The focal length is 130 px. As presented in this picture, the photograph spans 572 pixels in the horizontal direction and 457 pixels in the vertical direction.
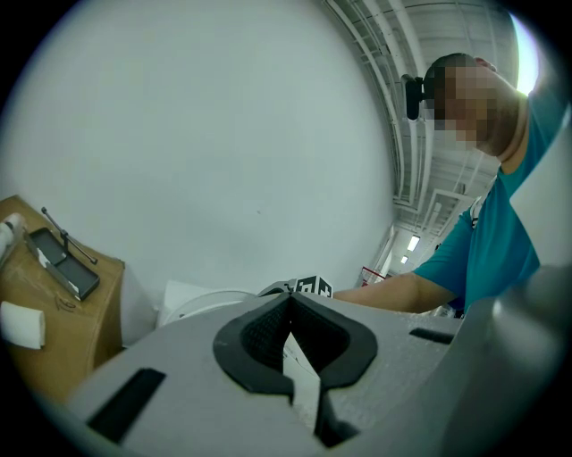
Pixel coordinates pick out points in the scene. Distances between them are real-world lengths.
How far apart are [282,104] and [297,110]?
0.08 meters

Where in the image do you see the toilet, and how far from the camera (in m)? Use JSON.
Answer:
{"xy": [198, 300], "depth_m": 0.287}

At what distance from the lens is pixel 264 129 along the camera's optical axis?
0.47 m

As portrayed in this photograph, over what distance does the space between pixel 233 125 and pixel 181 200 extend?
12.57 inches

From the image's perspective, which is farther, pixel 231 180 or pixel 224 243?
pixel 224 243

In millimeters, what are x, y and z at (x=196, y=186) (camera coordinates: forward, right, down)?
(397, -309, -136)

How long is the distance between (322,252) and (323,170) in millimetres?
596

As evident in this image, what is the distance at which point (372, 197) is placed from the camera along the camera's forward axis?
1.36 metres

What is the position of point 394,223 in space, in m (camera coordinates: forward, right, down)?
(2.770, 2.579, -0.088)

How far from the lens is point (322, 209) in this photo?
0.85 metres

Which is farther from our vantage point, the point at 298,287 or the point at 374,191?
the point at 374,191

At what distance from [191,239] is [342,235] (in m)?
1.10

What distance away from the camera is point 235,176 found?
0.47 m

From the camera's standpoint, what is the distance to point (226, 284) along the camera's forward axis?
0.58 m

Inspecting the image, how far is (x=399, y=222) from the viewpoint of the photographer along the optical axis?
2804 millimetres

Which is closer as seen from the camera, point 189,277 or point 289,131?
point 189,277

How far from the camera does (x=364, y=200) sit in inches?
48.43

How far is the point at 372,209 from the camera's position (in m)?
1.46
